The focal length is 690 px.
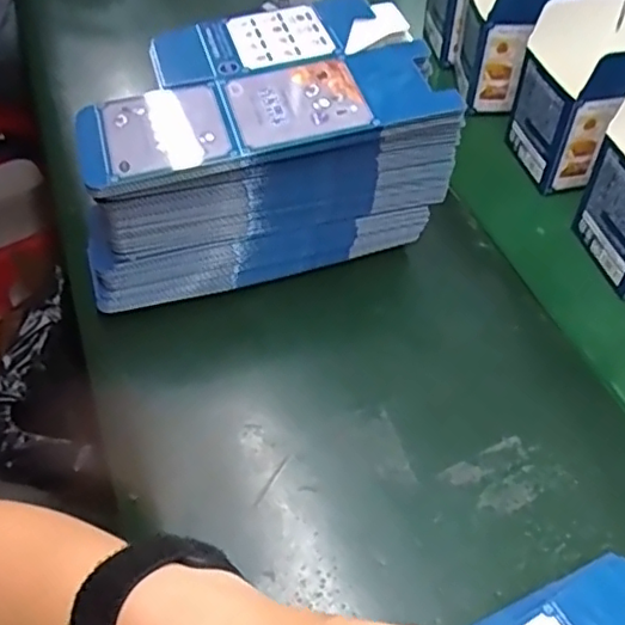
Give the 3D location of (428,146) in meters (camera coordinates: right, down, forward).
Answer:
(0.077, -0.111, 0.461)

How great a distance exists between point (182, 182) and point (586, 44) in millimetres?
349

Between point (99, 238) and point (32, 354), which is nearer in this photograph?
point (99, 238)

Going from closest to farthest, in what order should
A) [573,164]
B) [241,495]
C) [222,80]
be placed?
1. [241,495]
2. [222,80]
3. [573,164]

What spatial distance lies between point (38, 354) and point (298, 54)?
44.7 centimetres

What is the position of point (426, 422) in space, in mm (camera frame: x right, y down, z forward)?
(73, 71, 440)

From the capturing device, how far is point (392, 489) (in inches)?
16.22

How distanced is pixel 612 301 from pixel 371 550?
0.255 metres

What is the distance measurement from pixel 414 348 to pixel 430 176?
0.120m

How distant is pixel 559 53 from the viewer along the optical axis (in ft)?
1.807

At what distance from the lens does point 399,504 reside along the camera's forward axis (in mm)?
406

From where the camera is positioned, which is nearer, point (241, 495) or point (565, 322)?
point (241, 495)

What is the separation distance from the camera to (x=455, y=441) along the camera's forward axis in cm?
42.9

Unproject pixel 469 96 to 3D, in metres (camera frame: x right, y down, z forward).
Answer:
(0.141, -0.195, 0.621)

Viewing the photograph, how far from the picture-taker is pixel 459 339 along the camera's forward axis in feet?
1.574

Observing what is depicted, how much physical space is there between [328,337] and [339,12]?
23.3 cm

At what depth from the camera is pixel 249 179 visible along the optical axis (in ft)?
1.439

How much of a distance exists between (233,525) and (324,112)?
258mm

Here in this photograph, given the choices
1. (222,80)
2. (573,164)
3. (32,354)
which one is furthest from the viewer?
(32,354)

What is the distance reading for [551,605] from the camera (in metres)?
0.347

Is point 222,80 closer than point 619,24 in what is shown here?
Yes

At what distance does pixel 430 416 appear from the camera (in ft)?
1.453

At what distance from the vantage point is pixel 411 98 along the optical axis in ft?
1.427
